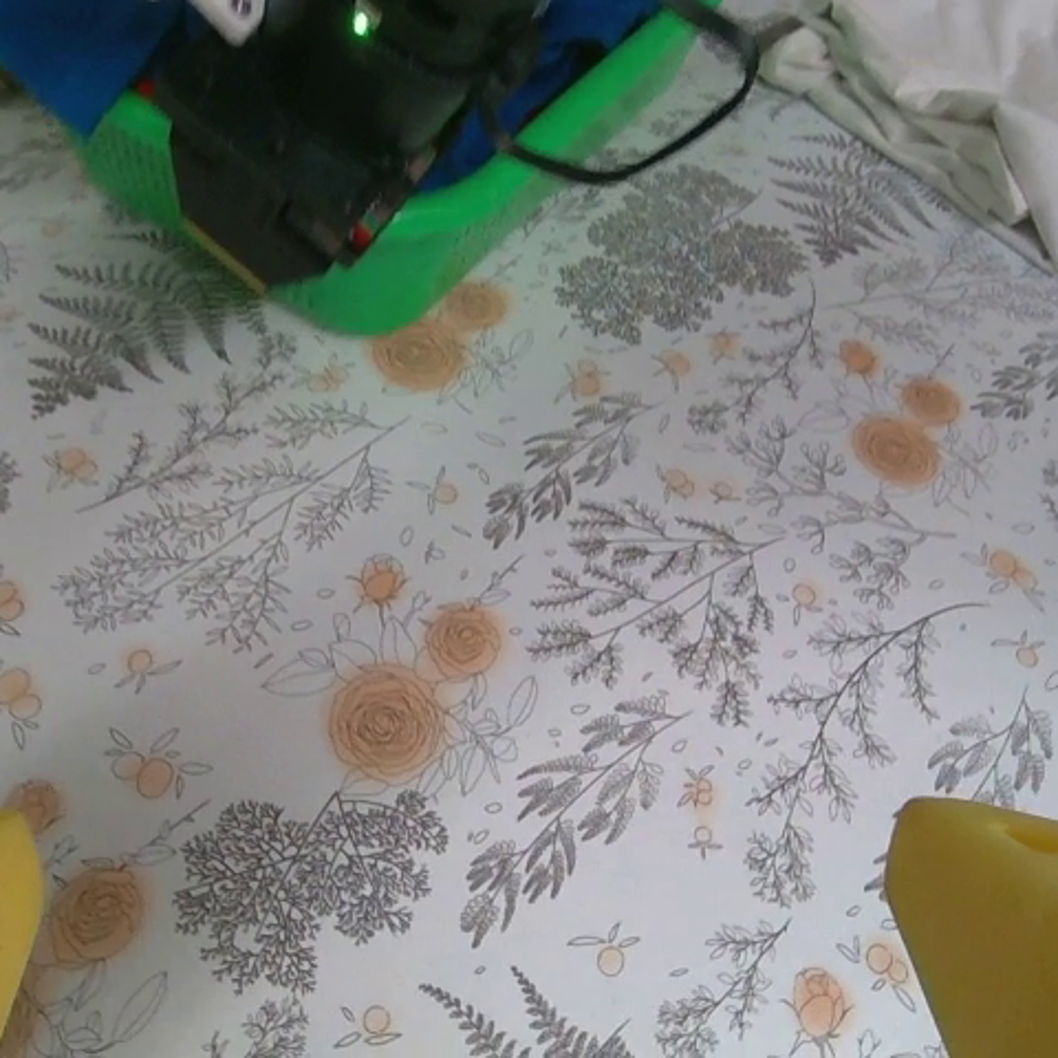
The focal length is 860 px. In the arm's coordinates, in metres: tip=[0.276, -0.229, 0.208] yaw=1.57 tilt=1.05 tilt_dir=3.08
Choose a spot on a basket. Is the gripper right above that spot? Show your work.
Basket: pixel (397, 254)
Going straight down, the gripper lands at: (402, 1011)
Offset right in the picture ~ -0.010 m
Offset up in the picture ~ 0.230 m
Picture right, in the arm's axes = (cos(yaw), sin(yaw)) = (cos(1.57), sin(1.57)) = (0.001, 1.000)
Picture up, in the arm's axes = (-sin(yaw), cos(yaw)) = (-1.000, 0.001)
Move = offset right * picture right + offset up * picture up = -0.010 * (0.001, 1.000) + 0.230 * (-1.000, 0.001) = (-0.230, -0.010) m
New position = tip + move = (0.276, -0.229) + (-0.230, -0.010) = (0.046, -0.239) m
Length of the move = sqrt((-0.230)**2 + (-0.010)**2) = 0.230 m
Lined up (within 0.02 m)? 0.230 >= 0.02, so no
